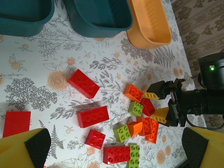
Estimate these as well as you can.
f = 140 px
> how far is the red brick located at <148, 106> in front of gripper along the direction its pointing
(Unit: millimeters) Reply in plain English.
The axial distance from the jaws to the red brick located at <148, 106> is 251 millimeters.
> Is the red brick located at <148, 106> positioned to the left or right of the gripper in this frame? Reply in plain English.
Relative to the gripper, the red brick located at <148, 106> is on the right.
